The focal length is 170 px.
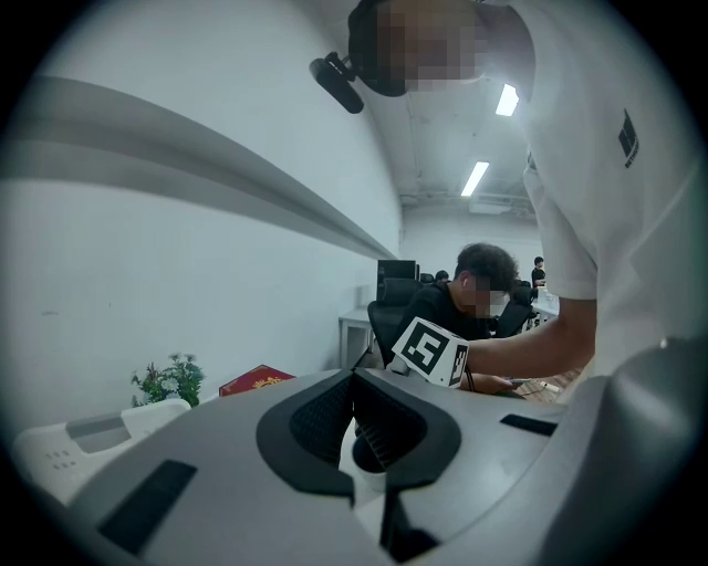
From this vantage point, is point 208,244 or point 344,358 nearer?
point 208,244

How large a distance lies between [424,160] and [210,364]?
3.641 meters

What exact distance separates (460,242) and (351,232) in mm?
3515

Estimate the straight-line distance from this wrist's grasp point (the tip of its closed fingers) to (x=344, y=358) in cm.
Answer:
139.0

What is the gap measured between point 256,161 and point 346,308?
4.103 feet

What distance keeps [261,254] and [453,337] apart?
2.261ft

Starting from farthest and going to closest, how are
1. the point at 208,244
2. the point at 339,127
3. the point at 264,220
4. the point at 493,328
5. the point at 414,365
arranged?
the point at 493,328 → the point at 339,127 → the point at 264,220 → the point at 208,244 → the point at 414,365

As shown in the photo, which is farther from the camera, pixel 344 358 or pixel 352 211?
pixel 344 358

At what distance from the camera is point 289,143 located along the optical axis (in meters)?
0.505

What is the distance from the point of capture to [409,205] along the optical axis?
4114 mm

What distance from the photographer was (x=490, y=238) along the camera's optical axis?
3421 millimetres

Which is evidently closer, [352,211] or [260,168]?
[260,168]

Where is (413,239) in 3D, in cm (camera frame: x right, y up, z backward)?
(149.6, 110.0, -409.1)

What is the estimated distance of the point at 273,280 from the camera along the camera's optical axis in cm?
69.0

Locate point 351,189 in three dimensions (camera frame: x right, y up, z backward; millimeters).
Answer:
(-26, 647, -1077)

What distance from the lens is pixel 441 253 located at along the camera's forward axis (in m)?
3.832

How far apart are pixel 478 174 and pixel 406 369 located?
340.0 centimetres

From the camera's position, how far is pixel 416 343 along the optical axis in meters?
0.202

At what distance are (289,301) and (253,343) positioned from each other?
26.4 centimetres

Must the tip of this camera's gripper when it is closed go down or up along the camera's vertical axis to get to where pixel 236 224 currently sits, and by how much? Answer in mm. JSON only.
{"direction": "up", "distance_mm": 257}

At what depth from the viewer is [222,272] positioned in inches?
18.71

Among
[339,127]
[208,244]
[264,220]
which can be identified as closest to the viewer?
[208,244]

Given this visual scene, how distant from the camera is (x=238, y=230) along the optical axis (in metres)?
0.517

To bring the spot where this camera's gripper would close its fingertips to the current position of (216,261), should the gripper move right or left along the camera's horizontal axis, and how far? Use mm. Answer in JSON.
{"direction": "left", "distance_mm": 460}

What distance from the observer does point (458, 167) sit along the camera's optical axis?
2.527m

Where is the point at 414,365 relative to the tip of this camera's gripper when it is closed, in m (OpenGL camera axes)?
(0.066, -0.051, -0.080)

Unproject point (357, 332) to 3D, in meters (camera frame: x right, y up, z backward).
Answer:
(0.032, -0.560, -1.808)
